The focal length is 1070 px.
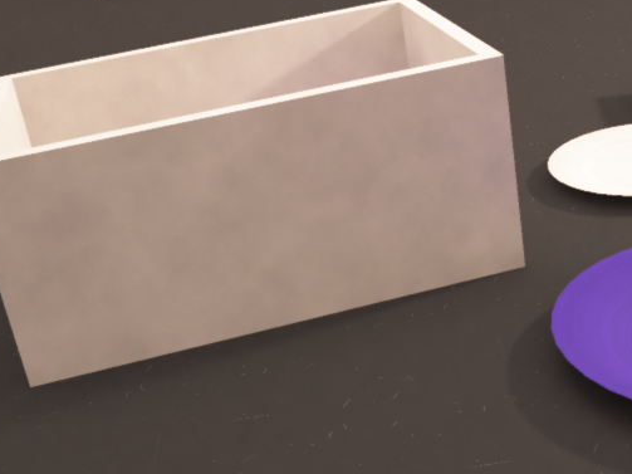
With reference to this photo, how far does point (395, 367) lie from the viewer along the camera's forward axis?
2.379 ft

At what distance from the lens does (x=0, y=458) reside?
710mm

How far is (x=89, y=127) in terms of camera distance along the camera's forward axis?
0.978 m

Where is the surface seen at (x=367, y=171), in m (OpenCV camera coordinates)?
(0.037, -0.047, 0.776)

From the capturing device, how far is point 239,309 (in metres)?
0.798

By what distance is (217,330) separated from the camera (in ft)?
2.627

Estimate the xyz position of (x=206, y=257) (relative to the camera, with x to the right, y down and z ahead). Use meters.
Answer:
(-0.078, 0.014, 0.778)

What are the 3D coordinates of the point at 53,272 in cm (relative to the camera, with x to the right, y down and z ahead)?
(-18.3, 2.4, 76.1)

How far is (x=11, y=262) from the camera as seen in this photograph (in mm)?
753

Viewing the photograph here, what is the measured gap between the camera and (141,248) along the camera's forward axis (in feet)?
2.515

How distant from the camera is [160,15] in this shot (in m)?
2.029

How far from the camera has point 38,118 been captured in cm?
96.7
